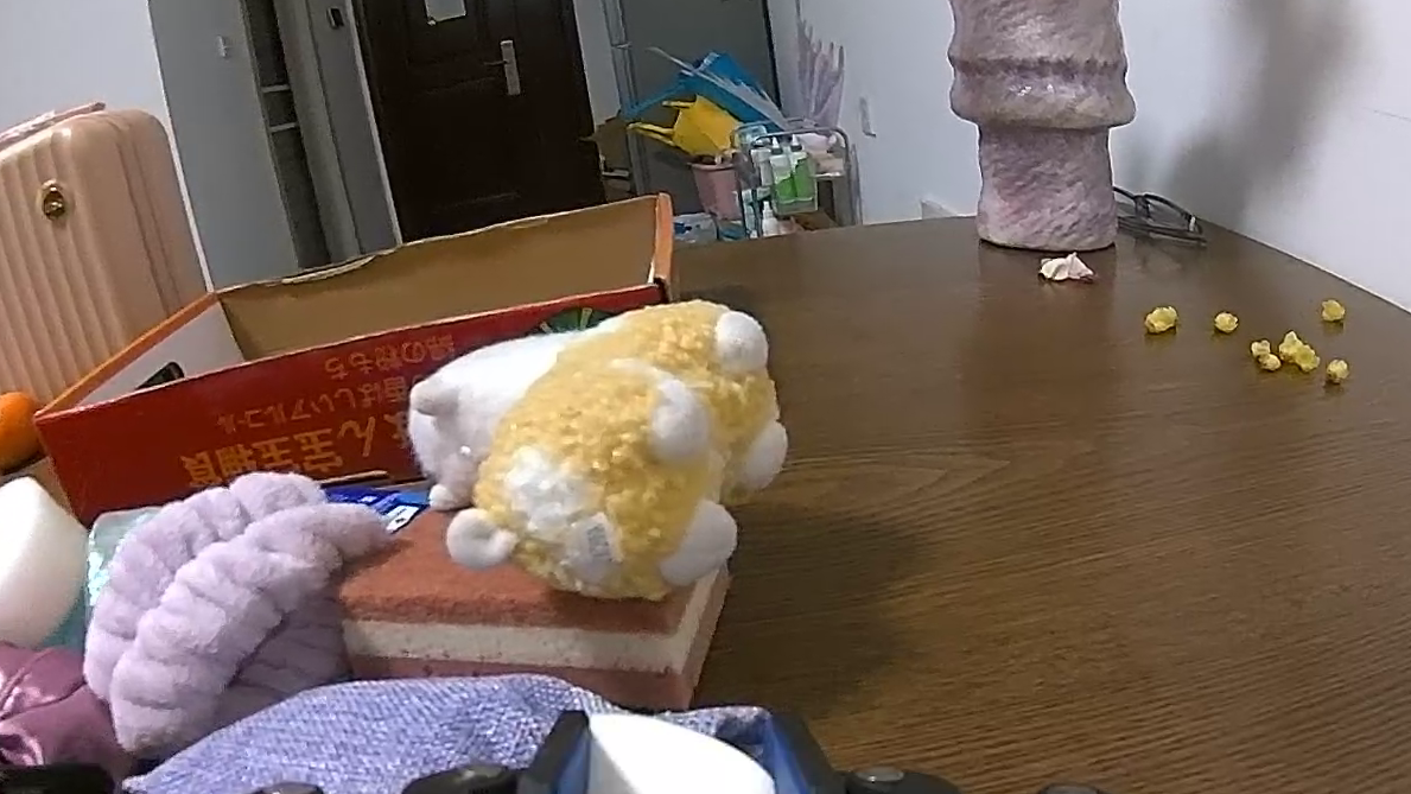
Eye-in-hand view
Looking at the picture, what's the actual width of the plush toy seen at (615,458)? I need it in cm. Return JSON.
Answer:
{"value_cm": 5.3}
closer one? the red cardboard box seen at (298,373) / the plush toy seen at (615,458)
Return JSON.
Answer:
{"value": "plush toy"}
